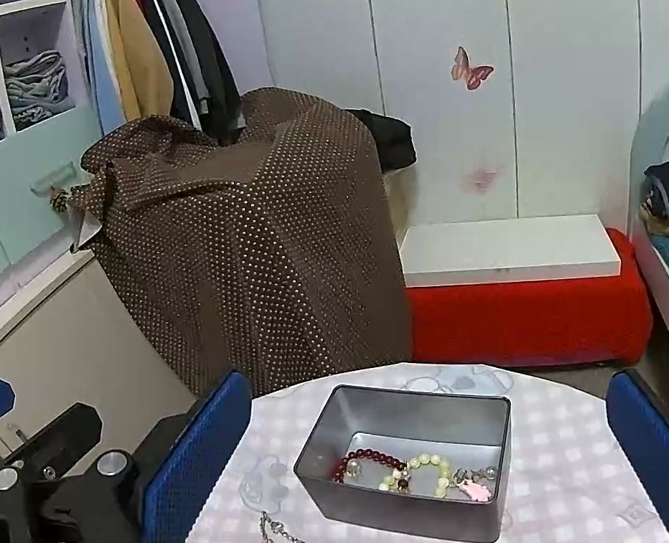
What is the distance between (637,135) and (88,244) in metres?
1.480

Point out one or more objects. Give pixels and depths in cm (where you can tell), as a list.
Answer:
- cream bead bracelet (420, 473)
- grey metal tin (405, 511): 26.7 cm
- dark red bead bracelet (357, 466)

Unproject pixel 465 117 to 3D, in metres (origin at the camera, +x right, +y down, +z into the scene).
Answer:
(0.378, -0.458, 1.220)

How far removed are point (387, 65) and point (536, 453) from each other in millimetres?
1174

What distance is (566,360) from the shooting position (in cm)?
115.1

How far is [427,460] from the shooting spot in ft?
1.112

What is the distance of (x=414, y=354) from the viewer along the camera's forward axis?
127.2 cm

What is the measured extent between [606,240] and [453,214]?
501 mm

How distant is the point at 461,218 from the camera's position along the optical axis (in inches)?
54.80

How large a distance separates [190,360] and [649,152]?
139.3 cm

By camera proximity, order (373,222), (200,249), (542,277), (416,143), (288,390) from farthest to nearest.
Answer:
(416,143)
(542,277)
(373,222)
(200,249)
(288,390)

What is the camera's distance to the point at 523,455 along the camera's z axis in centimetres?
31.8

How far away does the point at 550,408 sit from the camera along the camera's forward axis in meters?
0.349

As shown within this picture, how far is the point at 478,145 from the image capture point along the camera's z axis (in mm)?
1250

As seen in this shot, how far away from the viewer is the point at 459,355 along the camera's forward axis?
123.8 centimetres

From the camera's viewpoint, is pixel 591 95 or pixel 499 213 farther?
pixel 499 213

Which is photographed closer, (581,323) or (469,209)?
(581,323)

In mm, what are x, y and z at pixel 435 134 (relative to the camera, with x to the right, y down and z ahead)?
(297, -416, 1275)
